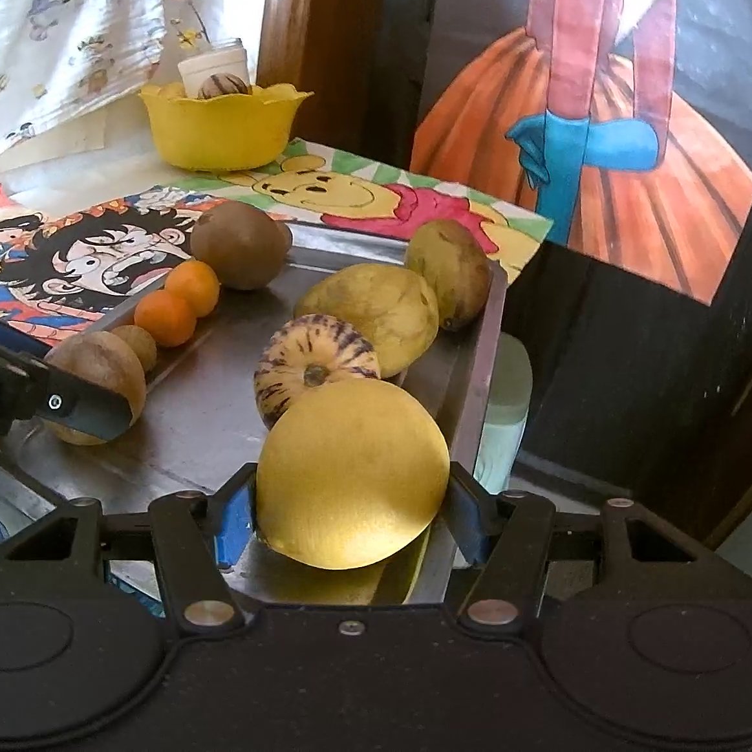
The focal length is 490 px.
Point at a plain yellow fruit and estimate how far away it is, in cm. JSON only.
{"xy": [355, 464], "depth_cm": 11.6}
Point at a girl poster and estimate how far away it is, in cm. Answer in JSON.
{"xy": [606, 90], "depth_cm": 59.4}
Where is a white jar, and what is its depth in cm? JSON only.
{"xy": [225, 58], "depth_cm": 45.3}
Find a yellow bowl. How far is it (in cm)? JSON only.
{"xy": [236, 131], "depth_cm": 47.5}
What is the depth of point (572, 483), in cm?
97.3
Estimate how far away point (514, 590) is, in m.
0.061
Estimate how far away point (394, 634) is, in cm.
5.3
